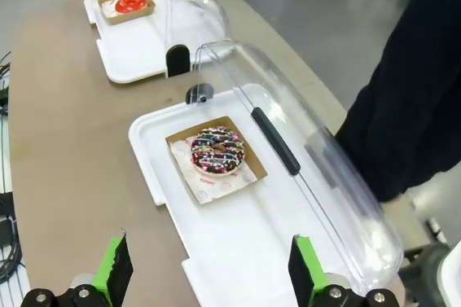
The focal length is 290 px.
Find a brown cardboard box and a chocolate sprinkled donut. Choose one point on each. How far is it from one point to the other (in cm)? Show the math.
Brown cardboard box: at (123, 17), depth ≈ 71.6 cm
Chocolate sprinkled donut: at (217, 147), depth ≈ 50.4 cm
Offset in the image plane ≈ 44.1 cm
Depth offset = 71.6 - 50.4 = 21.2 cm
Distance = √(offset in the image plane² + depth offset²) = √(44.1² + 21.2²) = 48.9 cm
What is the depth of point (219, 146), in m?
0.505
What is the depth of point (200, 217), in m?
0.471
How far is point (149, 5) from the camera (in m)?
0.756
